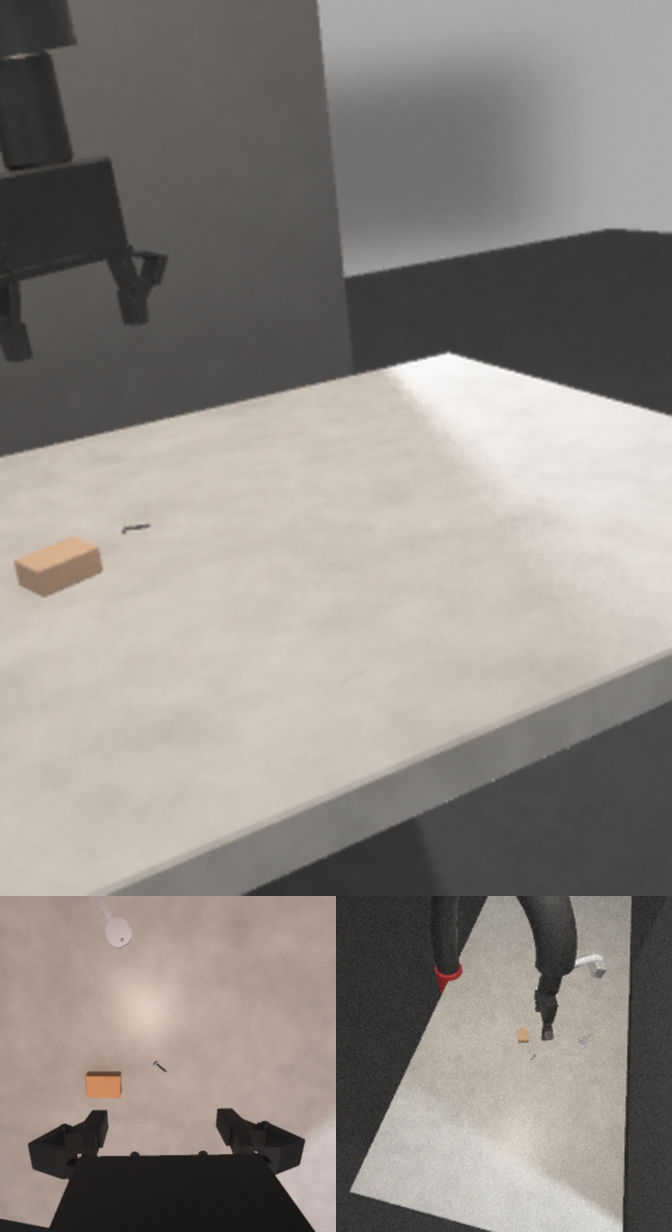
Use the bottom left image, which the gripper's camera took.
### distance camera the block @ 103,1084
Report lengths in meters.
0.278 meters

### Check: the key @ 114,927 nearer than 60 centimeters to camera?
Yes

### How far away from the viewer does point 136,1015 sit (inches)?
10.8 inches

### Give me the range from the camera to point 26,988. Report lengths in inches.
9.8 inches

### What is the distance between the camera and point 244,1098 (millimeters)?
331 millimeters

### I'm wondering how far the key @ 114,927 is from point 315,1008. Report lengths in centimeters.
26.0 centimeters

